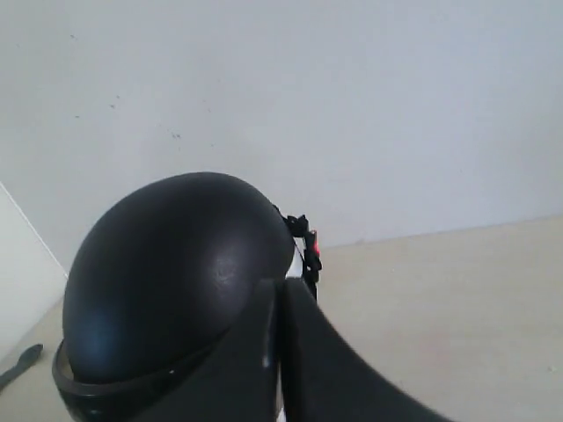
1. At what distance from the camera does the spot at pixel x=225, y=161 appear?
About 887 millimeters
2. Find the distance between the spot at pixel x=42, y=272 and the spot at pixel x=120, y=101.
About 553 millimeters
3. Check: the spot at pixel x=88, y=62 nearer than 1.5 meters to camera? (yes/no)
Yes
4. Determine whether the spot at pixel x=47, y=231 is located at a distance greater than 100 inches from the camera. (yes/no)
No
